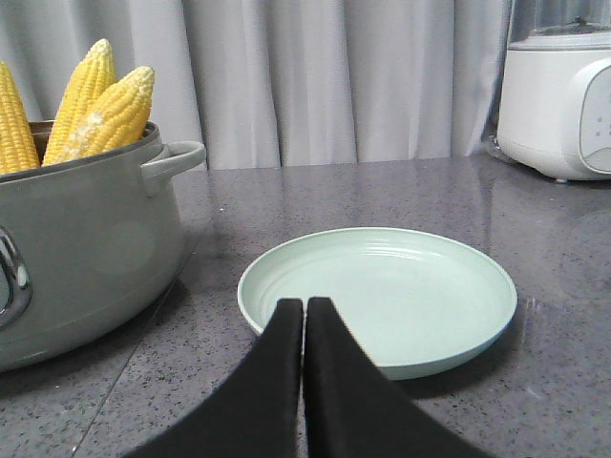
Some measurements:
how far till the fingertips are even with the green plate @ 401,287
Around 22.7 cm.
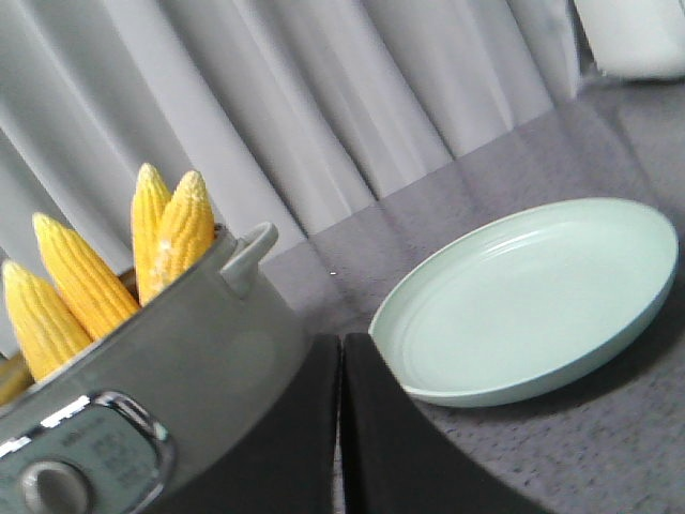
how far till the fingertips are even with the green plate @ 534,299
Around 20.0 cm.
